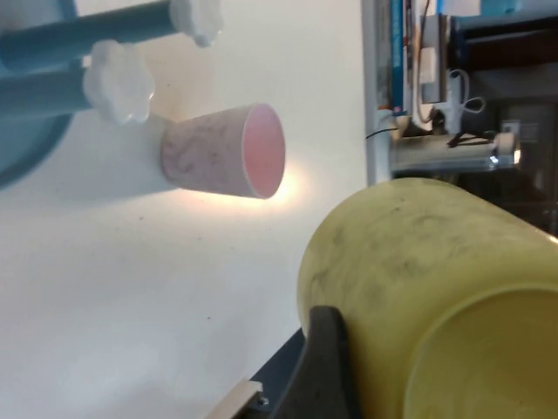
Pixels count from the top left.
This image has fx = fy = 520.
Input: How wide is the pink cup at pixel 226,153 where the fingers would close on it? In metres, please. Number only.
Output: 0.064
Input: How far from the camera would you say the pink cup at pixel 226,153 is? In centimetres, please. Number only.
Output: 38.6
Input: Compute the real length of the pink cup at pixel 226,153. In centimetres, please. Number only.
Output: 10.1
